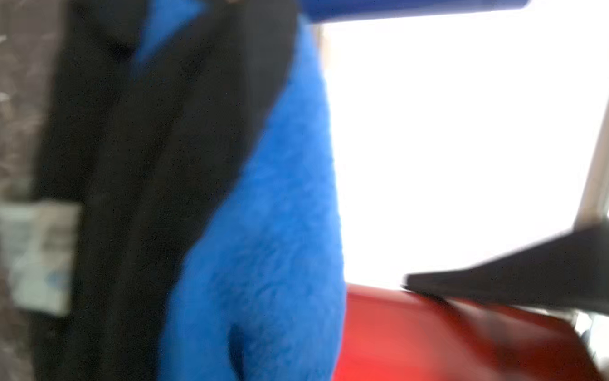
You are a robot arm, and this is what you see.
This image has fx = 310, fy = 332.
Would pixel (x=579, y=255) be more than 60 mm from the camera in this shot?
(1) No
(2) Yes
(2) Yes
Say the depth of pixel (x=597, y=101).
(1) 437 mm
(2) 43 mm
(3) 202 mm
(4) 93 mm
(1) 437 mm
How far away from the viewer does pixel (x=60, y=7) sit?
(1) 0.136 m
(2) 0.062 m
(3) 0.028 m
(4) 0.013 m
(1) 0.136 m
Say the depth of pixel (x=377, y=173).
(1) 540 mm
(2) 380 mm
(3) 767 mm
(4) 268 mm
(1) 540 mm
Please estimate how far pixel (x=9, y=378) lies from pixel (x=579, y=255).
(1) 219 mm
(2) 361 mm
(1) 219 mm
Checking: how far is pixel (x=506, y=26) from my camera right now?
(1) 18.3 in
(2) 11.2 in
(1) 18.3 in
